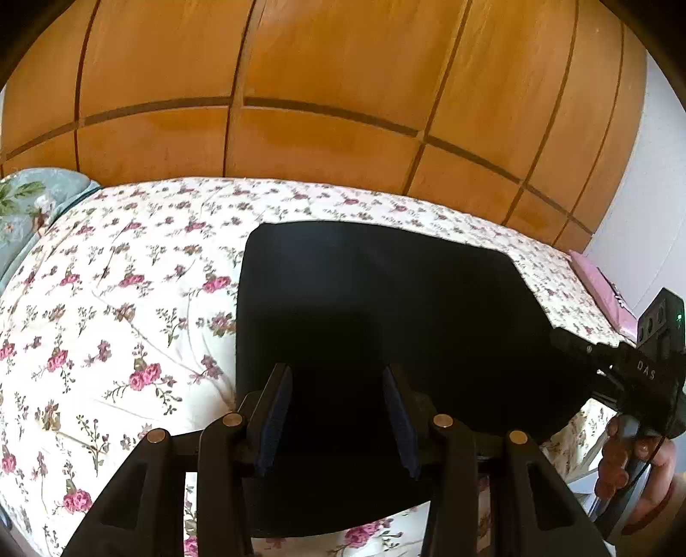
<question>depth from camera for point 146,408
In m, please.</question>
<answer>0.134</answer>
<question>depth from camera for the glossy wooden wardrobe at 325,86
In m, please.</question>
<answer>0.372</answer>
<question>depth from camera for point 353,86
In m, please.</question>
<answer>0.380</answer>
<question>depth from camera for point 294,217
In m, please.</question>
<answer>0.363</answer>
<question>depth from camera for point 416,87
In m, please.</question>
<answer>0.388</answer>
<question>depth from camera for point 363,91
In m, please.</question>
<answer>0.389</answer>
